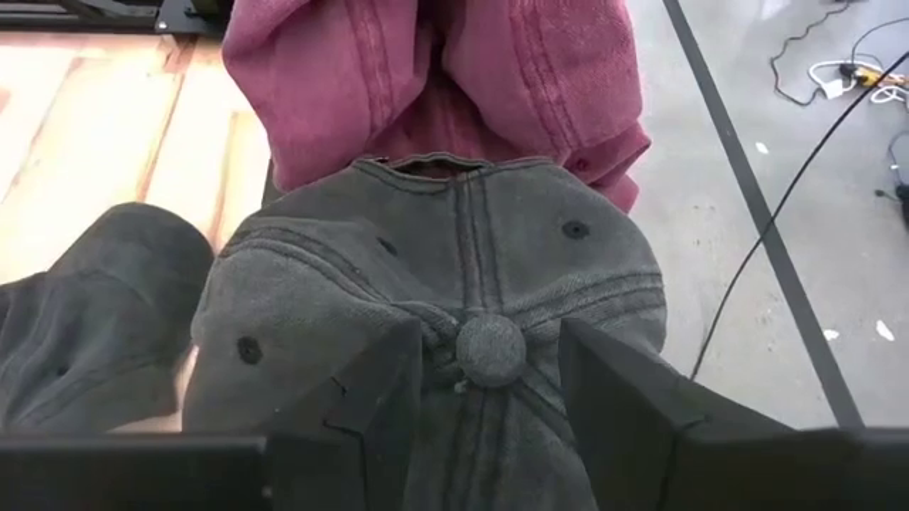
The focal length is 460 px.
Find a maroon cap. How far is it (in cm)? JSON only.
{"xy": [428, 85], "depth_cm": 22.0}
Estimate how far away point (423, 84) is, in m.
0.210
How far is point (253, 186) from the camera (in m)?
0.481
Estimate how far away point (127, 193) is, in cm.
46.7
